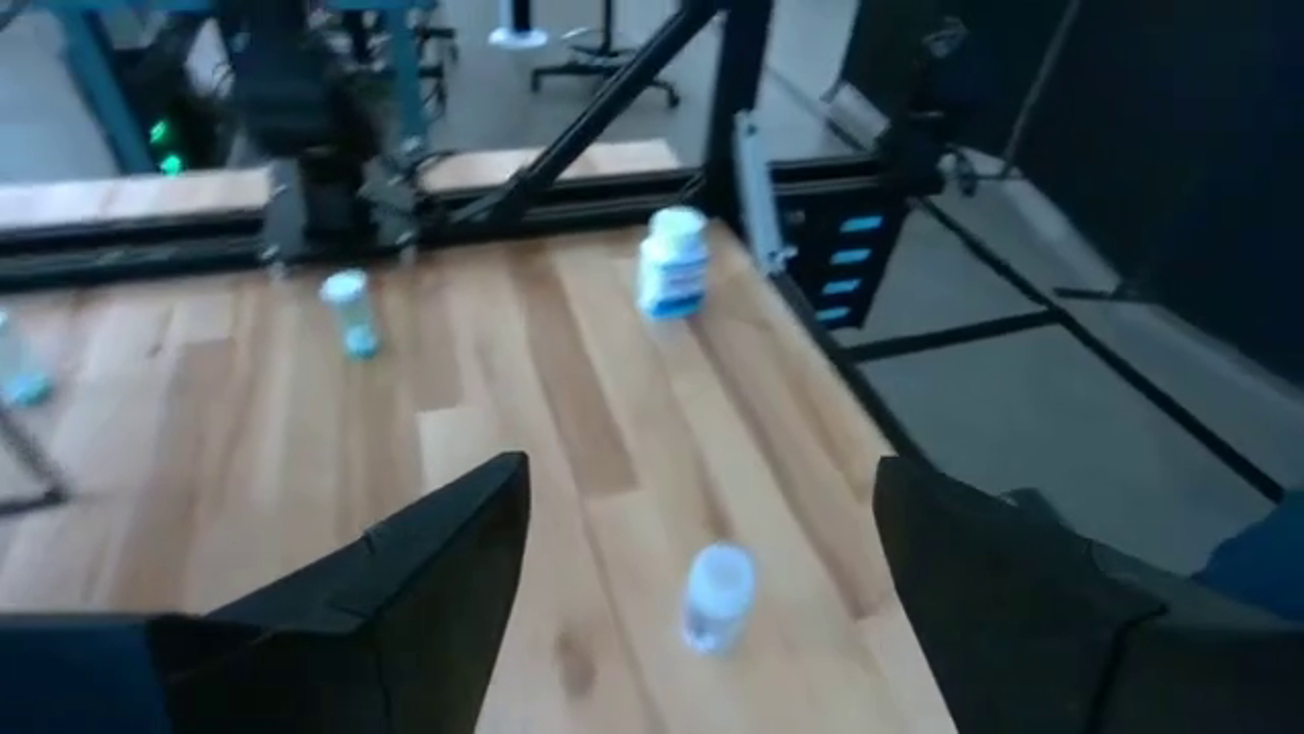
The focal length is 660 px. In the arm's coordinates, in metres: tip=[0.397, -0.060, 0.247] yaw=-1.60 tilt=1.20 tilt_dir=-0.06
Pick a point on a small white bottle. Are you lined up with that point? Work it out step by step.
Small white bottle: at (718, 592)
Spot straight below the gripper: below the picture
Error right in the picture ≈ 0.032 m
Error up in the picture ≈ 0.099 m
Picture right, in the arm's axes = (cos(yaw), sin(yaw)) = (cos(-1.60), sin(-1.60)) = (-0.029, -1.000)
Picture up, in the arm's axes = (-sin(yaw), cos(yaw)) = (1.000, -0.029)
Move = error right * picture right + error up * picture up = 0.032 * (-0.029, -1.000) + 0.099 * (1.000, -0.029) = (0.098, -0.035) m
Target = tip + move = (0.397, -0.060) + (0.098, -0.035) = (0.495, -0.095) m
Length of the move = sqrt(0.098^2 + (-0.035)^2) = 0.104 m
Lined up (within 0.02 m)? 0.104 >= 0.02, so no
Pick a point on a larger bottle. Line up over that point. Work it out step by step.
Larger bottle: at (673, 268)
Spot straight below the gripper: below the picture
Error right in the picture ≈ 0.015 m
Error up in the picture ≈ 0.376 m
Picture right, in the arm's axes = (cos(yaw), sin(yaw)) = (cos(-1.60), sin(-1.60)) = (-0.029, -1.000)
Picture up, in the arm's axes = (-sin(yaw), cos(yaw)) = (1.000, -0.029)
Move = error right * picture right + error up * picture up = 0.015 * (-0.029, -1.000) + 0.376 * (1.000, -0.029) = (0.376, -0.026) m
Target = tip + move = (0.397, -0.060) + (0.376, -0.026) = (0.773, -0.086) m
Length of the move = sqrt(0.376^2 + (-0.026)^2) = 0.377 m
Lined up before the move (within 0.02 m)? 0.377 >= 0.02, so no
